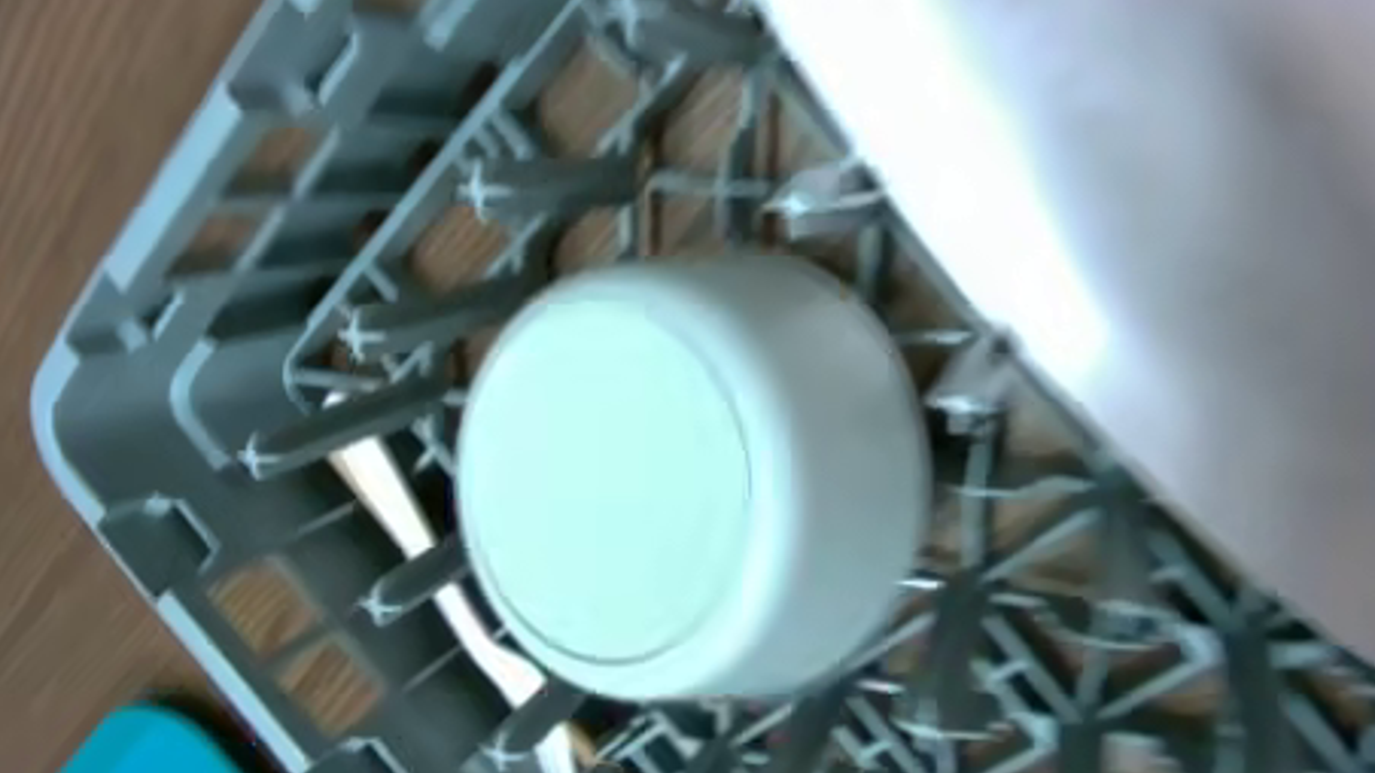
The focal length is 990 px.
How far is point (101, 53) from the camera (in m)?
0.370
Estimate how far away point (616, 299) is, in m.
0.222
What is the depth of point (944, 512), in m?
0.289
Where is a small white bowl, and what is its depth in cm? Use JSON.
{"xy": [698, 467], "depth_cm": 21.7}
